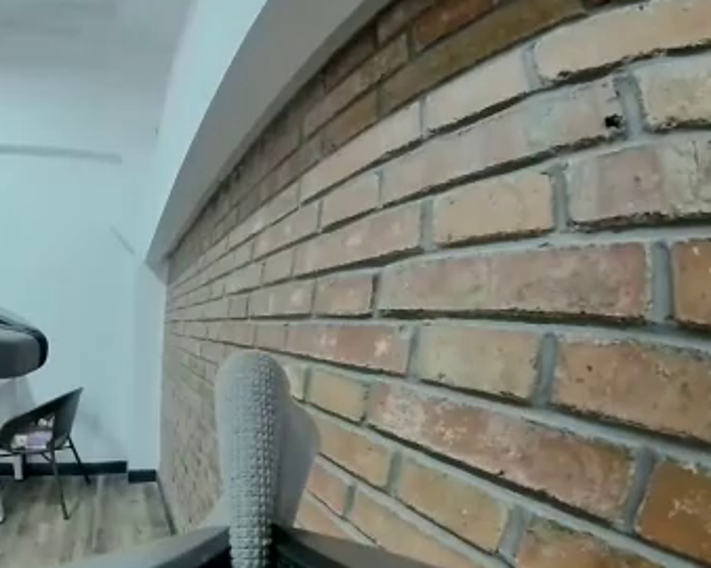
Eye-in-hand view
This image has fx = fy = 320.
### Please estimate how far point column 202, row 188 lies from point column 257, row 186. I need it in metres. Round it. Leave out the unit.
0.29

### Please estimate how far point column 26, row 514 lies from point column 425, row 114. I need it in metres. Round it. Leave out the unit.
2.14

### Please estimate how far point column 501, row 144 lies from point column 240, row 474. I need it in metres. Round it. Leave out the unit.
0.30

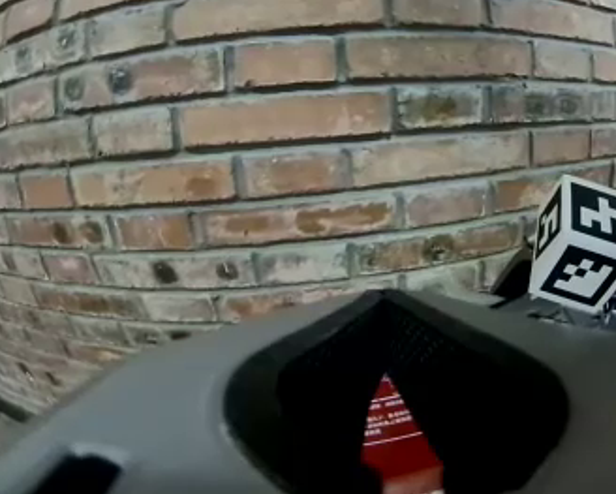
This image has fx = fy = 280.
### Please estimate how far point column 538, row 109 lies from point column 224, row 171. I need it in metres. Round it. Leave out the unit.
0.39

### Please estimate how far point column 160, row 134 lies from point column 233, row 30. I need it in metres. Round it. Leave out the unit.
0.14

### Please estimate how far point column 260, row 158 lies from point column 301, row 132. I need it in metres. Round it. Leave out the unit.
0.05

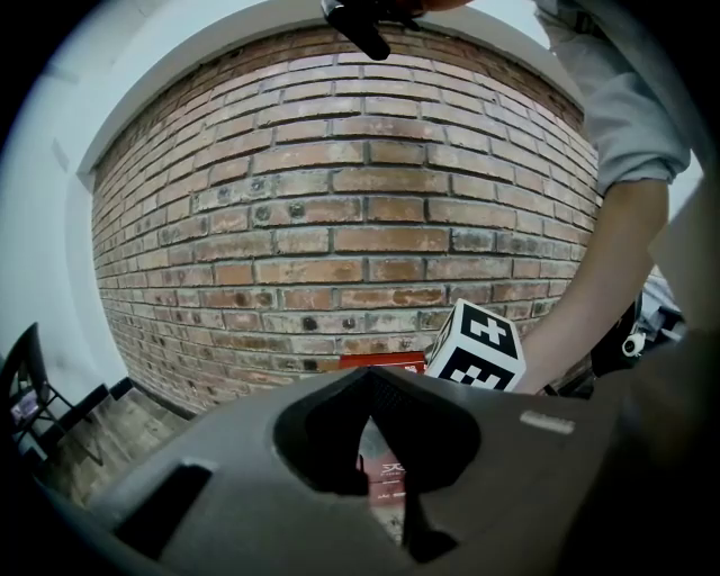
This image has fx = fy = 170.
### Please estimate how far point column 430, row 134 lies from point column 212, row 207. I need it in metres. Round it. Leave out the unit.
0.51

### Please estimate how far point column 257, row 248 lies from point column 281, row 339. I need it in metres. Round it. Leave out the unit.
0.22

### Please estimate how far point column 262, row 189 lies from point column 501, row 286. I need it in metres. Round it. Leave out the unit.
0.59

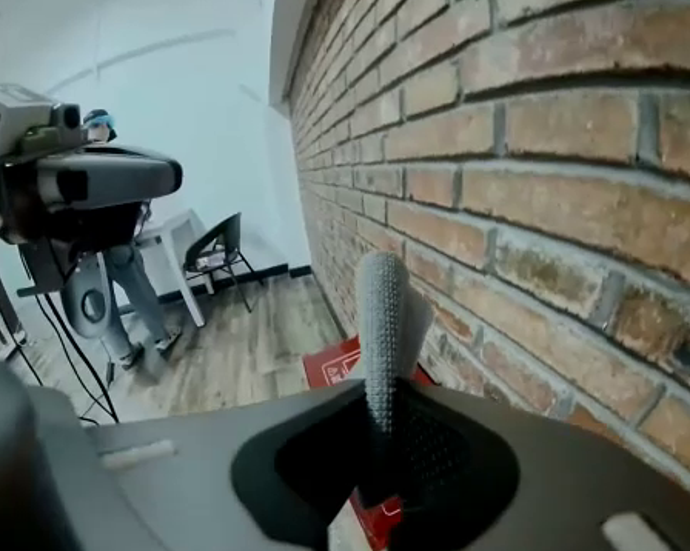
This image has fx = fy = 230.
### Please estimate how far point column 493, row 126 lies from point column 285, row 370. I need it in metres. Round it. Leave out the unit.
1.25

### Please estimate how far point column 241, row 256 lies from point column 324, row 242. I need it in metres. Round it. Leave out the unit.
1.03

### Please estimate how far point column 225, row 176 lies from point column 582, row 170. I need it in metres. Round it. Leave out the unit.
2.11

